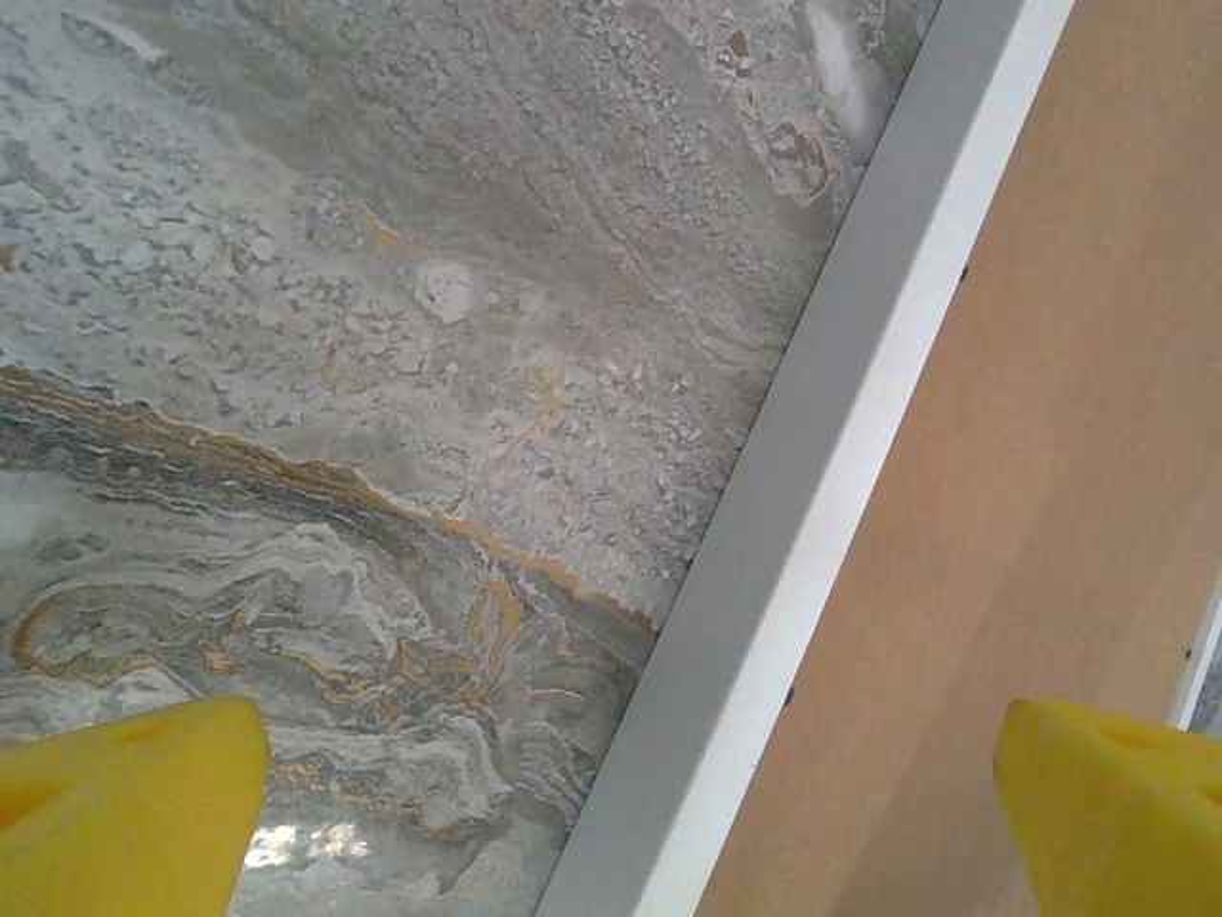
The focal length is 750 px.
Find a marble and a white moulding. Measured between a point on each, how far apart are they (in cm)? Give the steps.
Marble: at (401, 304), depth ~ 12.4 cm
White moulding: at (638, 858), depth ~ 15.2 cm
Difference in the image plane ~ 11.4 cm
Depth difference = 15.2 - 12.4 = 2.8 cm
Distance = sqrt(difference in the image plane**2 + depth difference**2) = sqrt(11.4**2 + 2.8**2) = 11.7 cm
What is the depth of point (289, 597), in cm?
12.0
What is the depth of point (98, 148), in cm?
9.6
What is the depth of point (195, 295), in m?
0.106
